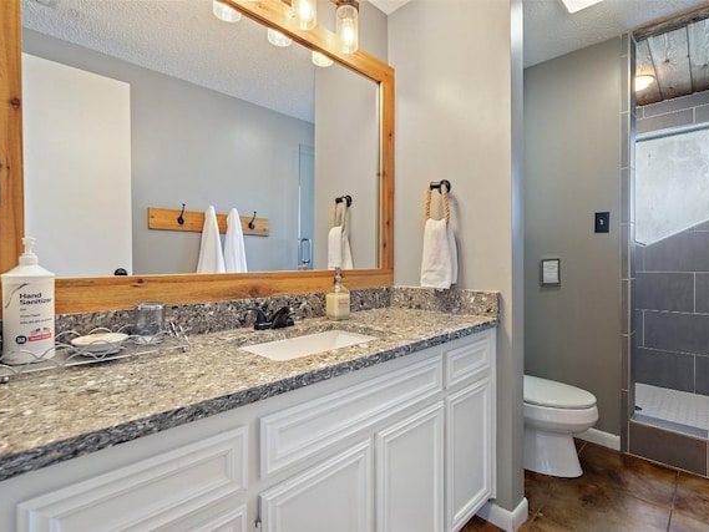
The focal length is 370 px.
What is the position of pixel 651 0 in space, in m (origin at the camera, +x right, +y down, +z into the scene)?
(1.45, -1.29, 1.74)

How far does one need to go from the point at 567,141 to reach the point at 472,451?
6.25 ft

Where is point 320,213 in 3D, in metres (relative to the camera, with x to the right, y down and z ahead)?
(-0.15, -0.24, 1.70)

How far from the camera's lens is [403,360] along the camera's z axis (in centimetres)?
108

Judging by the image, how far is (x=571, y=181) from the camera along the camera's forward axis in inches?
86.6

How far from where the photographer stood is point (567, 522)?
149 centimetres

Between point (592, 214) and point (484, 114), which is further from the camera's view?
point (592, 214)

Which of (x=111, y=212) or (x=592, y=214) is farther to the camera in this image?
(x=592, y=214)

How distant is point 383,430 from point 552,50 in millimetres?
2398

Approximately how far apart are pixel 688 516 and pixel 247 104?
2.46m

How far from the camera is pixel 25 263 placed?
849 mm

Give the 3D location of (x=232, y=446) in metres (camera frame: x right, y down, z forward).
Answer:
(-0.23, 0.35, 0.71)

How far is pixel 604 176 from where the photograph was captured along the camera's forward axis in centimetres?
207

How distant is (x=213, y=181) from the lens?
1334 millimetres

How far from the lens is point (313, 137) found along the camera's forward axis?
5.51 ft

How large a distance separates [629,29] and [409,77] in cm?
128

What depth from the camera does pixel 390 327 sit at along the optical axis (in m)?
1.35

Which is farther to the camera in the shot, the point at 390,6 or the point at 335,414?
the point at 390,6

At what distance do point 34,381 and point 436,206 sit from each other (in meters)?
1.50

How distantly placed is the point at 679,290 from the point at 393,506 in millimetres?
2795

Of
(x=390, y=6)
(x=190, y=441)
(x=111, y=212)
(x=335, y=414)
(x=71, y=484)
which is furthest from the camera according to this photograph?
(x=390, y=6)

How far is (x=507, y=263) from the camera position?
1.47 metres

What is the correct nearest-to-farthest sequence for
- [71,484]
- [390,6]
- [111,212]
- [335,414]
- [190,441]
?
[71,484]
[190,441]
[335,414]
[111,212]
[390,6]
